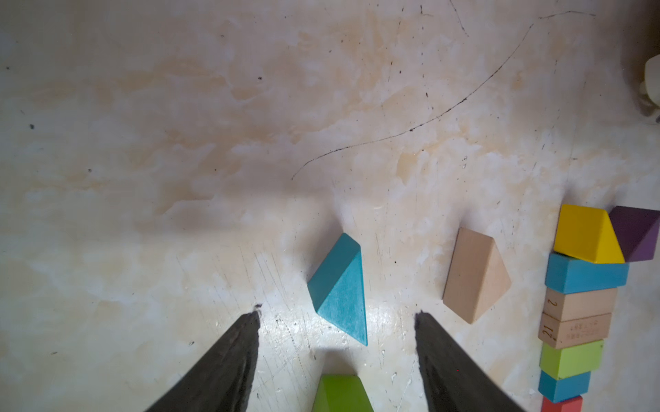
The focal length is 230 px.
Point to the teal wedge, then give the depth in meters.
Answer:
[338,289], 0.123 meters

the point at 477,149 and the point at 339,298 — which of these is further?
the point at 477,149

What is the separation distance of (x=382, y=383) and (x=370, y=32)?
23.0cm

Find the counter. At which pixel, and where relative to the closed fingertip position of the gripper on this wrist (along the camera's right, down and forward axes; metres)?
(142, 106), offset (-0.093, -0.092, 0.017)

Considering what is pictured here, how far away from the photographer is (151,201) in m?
0.118

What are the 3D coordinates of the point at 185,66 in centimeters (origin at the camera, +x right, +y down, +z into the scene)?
(-7.4, -6.2, 11.6)

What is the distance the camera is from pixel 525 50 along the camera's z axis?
17.7cm

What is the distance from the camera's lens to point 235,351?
8.2 centimetres

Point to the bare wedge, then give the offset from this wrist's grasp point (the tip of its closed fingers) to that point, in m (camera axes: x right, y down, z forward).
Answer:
(475, 274), offset (0.099, 0.000, 0.064)

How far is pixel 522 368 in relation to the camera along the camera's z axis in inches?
8.65

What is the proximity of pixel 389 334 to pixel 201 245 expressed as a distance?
0.464 feet

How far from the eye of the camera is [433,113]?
0.523 feet

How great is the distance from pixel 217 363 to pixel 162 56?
129 mm

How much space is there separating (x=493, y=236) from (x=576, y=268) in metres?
0.087

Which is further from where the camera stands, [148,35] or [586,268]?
[586,268]

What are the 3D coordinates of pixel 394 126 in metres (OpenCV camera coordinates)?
(0.041, -0.044, 0.152)

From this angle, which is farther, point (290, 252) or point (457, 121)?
point (457, 121)

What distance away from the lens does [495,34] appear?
16.7cm

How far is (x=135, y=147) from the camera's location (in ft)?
0.373

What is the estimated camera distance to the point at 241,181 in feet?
0.424
